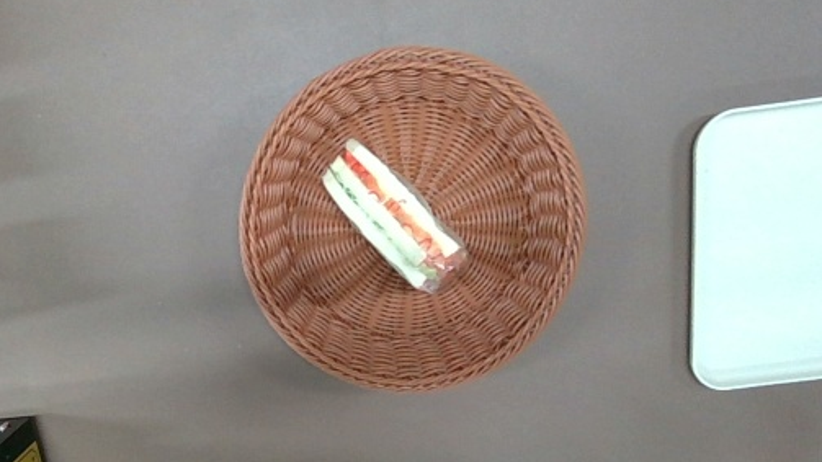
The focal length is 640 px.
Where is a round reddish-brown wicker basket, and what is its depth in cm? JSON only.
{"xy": [296, 307], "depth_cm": 58.1}
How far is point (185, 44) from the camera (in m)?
0.56
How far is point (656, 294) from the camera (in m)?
0.60
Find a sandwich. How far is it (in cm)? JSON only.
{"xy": [393, 214], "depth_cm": 49.6}
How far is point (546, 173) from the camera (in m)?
0.54
